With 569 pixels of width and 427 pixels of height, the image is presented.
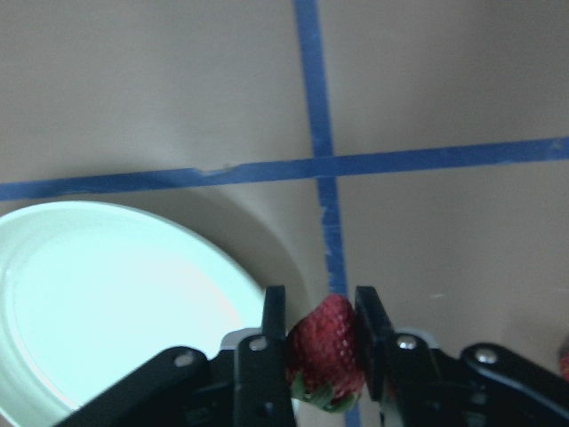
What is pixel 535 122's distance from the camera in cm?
17.5

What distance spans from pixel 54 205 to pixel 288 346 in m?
0.130

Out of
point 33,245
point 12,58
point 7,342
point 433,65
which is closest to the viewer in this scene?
point 433,65

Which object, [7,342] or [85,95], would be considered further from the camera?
[7,342]

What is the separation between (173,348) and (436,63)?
14.6 cm

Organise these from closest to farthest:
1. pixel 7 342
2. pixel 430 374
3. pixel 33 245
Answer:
1. pixel 430 374
2. pixel 33 245
3. pixel 7 342

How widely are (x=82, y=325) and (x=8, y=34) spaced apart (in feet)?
0.516

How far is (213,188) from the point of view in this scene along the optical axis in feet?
0.672

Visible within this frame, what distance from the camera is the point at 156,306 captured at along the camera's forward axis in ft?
0.756

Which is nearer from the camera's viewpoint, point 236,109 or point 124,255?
point 236,109

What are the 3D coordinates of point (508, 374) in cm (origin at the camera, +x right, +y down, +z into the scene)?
(5.1, 3.8, 9.7)

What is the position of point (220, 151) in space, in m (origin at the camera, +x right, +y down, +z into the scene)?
(-0.034, -0.029, 0.197)

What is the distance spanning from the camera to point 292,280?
0.720 ft

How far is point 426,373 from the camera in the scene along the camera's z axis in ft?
0.319

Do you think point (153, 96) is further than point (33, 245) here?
No

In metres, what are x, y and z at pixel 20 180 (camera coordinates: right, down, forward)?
(-0.142, -0.017, 0.217)

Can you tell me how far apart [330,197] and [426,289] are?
0.070 meters

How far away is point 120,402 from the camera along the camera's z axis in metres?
0.089

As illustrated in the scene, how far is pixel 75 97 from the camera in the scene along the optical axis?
0.644 feet

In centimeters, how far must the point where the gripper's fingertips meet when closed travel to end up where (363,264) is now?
5.9

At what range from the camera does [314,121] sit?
18.7 centimetres

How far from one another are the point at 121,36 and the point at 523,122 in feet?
0.584

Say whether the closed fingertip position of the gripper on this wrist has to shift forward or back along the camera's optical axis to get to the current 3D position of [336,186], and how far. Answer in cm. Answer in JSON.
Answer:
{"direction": "forward", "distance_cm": 3.8}

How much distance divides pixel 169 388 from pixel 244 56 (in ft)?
0.451

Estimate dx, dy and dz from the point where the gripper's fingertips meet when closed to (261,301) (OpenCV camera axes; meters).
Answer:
(-0.026, 0.006, 0.047)

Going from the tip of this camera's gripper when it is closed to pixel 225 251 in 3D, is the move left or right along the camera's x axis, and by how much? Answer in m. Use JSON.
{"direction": "left", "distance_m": 0.046}

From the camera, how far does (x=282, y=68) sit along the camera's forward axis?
180 mm
